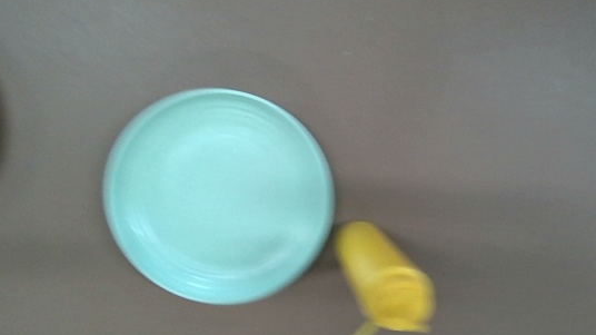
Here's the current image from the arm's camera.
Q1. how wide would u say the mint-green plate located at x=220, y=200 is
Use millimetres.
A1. roughly 204 mm

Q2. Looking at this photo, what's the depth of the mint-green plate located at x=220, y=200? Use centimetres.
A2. roughly 40.9 cm

